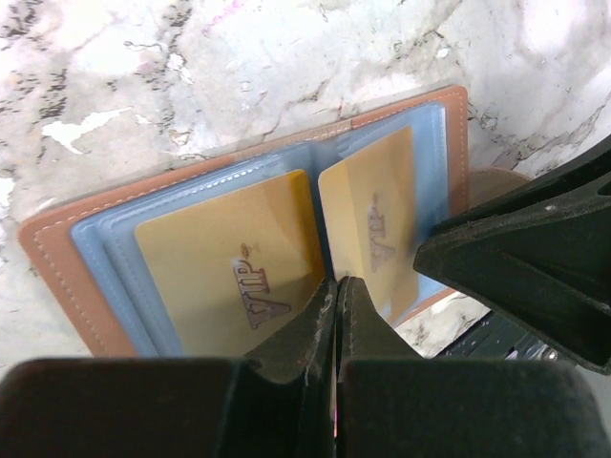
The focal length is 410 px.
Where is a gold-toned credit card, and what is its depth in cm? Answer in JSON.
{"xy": [232, 248], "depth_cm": 13.0}
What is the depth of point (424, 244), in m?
0.170
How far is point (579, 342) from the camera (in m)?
0.148
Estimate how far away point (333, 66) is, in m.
0.143
